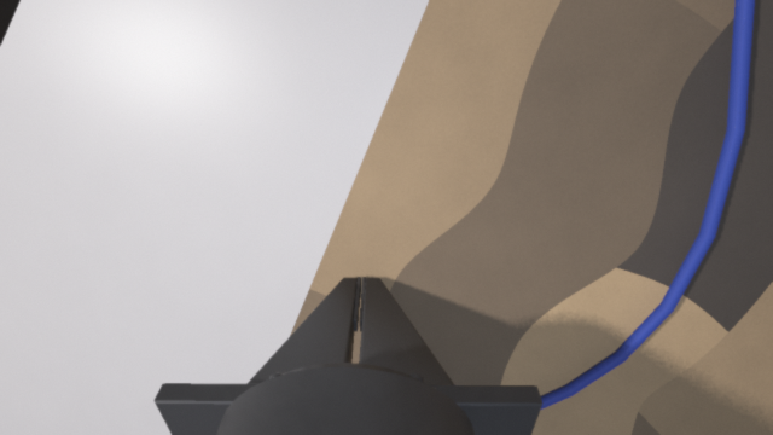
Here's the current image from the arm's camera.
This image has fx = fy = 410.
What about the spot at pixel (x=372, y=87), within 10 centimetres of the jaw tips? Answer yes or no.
Yes

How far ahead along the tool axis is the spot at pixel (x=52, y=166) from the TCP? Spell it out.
Three centimetres

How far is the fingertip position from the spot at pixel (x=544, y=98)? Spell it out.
Ten centimetres

